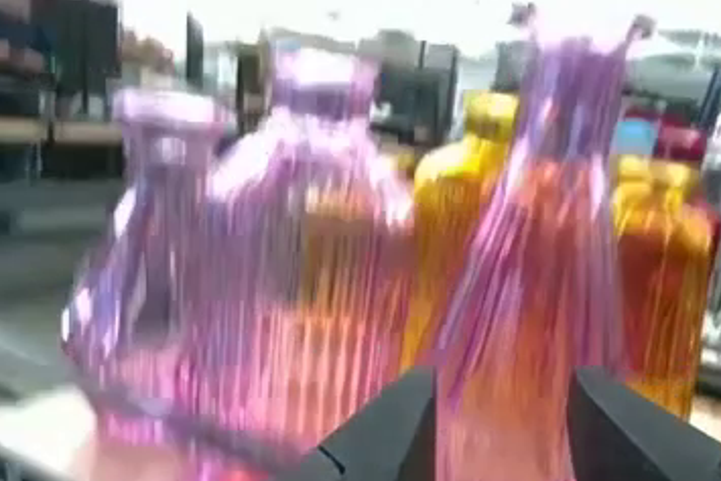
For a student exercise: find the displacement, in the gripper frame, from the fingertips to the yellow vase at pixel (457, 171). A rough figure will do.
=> Left by 1 centimetre; up by 1 centimetre; forward by 16 centimetres.
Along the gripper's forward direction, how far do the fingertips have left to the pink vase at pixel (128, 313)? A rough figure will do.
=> 9 centimetres.
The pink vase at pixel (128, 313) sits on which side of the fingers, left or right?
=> Left.
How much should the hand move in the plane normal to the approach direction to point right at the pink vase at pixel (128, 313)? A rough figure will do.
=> The alignment correction needed for the pink vase at pixel (128, 313) in the tool frame is 11 centimetres left and 2 centimetres down.
